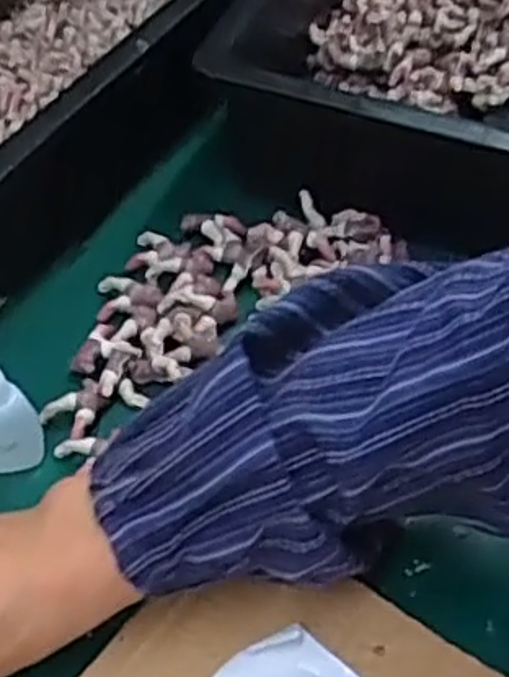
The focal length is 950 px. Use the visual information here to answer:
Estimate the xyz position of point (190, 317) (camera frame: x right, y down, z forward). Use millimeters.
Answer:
(-34, -9, 516)

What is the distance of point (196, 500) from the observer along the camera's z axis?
338 millimetres

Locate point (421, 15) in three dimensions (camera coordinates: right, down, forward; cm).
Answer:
(11.6, -21.7, 69.4)

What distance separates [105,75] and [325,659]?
333mm

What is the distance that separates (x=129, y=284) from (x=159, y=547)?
22.8cm

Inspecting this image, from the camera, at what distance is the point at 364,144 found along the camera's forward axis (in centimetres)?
54.2

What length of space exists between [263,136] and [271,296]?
9.3cm

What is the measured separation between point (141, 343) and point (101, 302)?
0.045m

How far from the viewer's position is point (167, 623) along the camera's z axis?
1.319 ft

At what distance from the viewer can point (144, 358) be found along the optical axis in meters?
0.515

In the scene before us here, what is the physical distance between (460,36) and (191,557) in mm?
482

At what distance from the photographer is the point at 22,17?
718 millimetres

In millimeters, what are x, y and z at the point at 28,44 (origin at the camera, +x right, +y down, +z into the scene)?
(-154, -196, 695)

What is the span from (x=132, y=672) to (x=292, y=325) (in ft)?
0.535

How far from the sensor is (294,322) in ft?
1.200

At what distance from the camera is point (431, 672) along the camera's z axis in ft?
1.300

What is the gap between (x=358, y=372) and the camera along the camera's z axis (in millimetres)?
344

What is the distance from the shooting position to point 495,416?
12.52 inches
